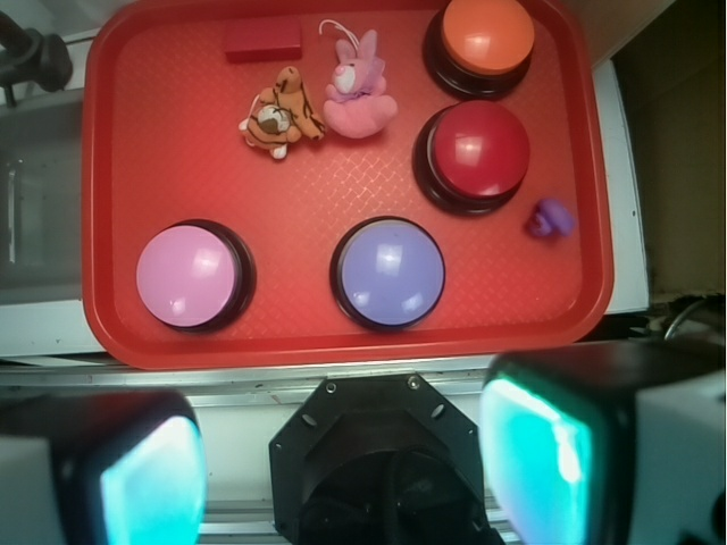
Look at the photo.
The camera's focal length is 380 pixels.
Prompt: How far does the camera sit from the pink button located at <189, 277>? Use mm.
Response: 247

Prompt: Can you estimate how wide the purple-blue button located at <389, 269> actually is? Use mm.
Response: 76

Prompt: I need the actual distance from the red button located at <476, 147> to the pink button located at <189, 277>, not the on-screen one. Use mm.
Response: 217

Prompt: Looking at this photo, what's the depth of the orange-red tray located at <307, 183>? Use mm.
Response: 294

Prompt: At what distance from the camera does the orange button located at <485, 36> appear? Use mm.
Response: 268

